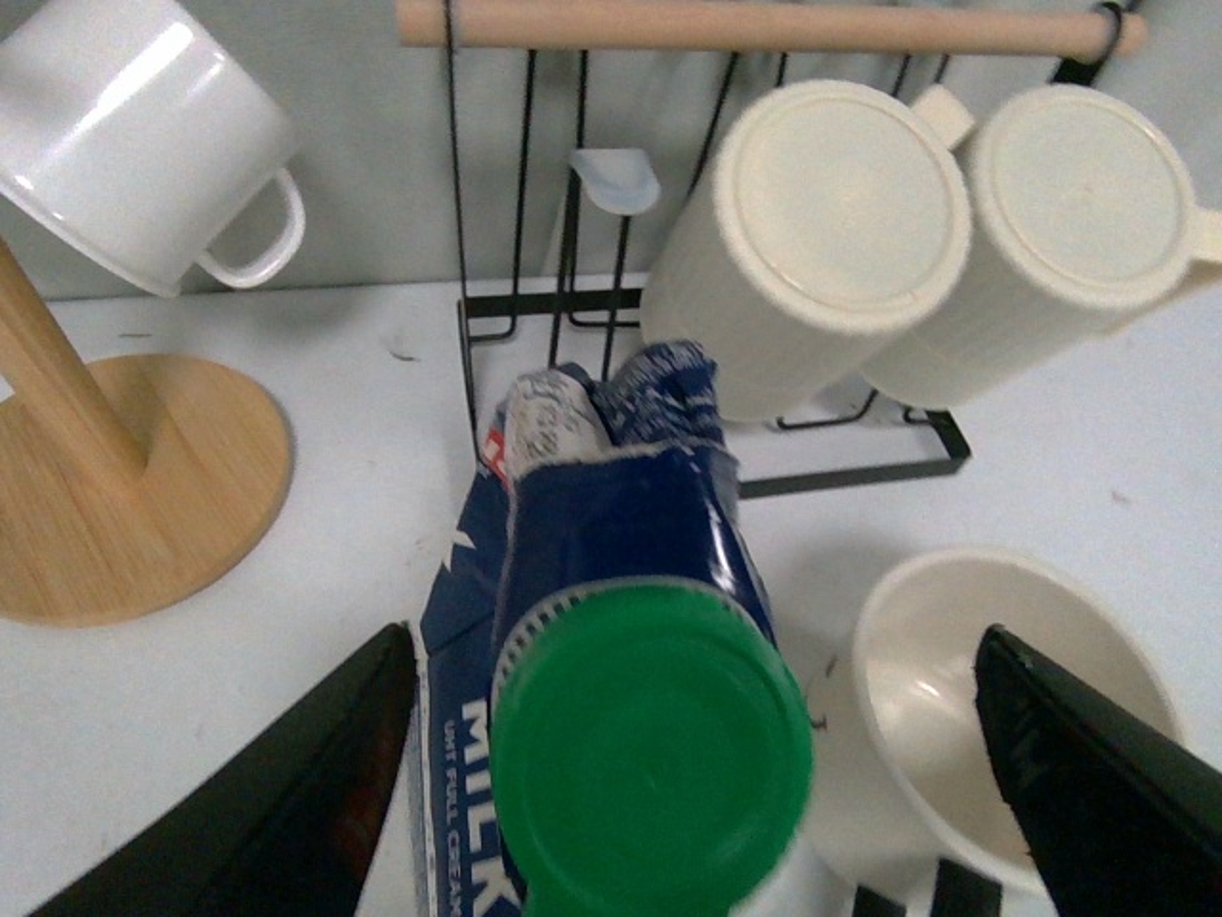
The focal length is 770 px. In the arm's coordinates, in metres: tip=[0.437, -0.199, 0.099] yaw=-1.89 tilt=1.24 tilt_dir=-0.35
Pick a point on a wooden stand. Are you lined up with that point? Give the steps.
Wooden stand: at (115, 480)
Going straight down, the gripper lands at: (677, 630)
Error right in the image ≈ -0.175 m
Error up in the image ≈ 0.127 m
Image right, in the arm's axes = (cos(yaw), sin(yaw)) = (cos(-1.89), sin(-1.89)) = (-0.314, -0.949)
Image up, in the arm's axes = (-sin(yaw), cos(yaw)) = (0.949, -0.314)
Move = error right × image right + error up × image up = -0.175 × (-0.314, -0.949) + 0.127 × (0.949, -0.314) = (0.175, 0.126) m
New position = tip + move = (0.437, -0.199) + (0.175, 0.126) = (0.612, -0.073) m
Distance to move = √(0.175² + 0.126²) = 0.216 m
Lined up (within 0.02 m)? 0.216 ≥ 0.02, so no
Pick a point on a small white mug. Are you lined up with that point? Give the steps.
Small white mug: at (144, 144)
Going straight down, the gripper lands at: (677, 630)
Error right in the image ≈ -0.130 m
Error up in the image ≈ 0.139 m
Image right, in the arm's axes = (cos(yaw), sin(yaw)) = (cos(-1.89), sin(-1.89)) = (-0.314, -0.949)
Image up, in the arm's axes = (-sin(yaw), cos(yaw)) = (0.949, -0.314)
Move = error right × image right + error up × image up = -0.130 × (-0.314, -0.949) + 0.139 × (0.949, -0.314) = (0.173, 0.080) m
New position = tip + move = (0.437, -0.199) + (0.173, 0.080) = (0.610, -0.119) m
Distance to move = √(0.173² + 0.080²) = 0.191 m
Lined up (within 0.02 m)? 0.191 ≥ 0.02, so no
